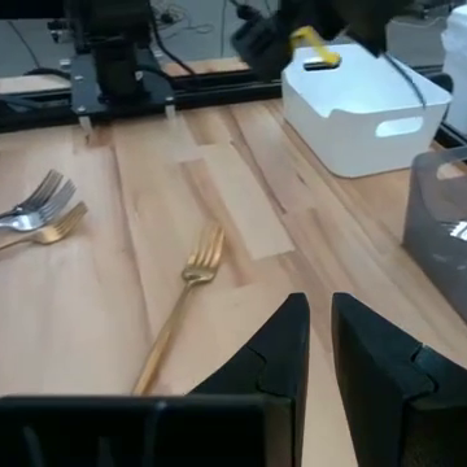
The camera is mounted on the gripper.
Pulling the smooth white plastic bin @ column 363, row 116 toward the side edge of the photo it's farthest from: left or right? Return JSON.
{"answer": "left"}
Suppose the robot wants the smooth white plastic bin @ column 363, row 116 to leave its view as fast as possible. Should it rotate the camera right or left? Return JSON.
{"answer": "left"}
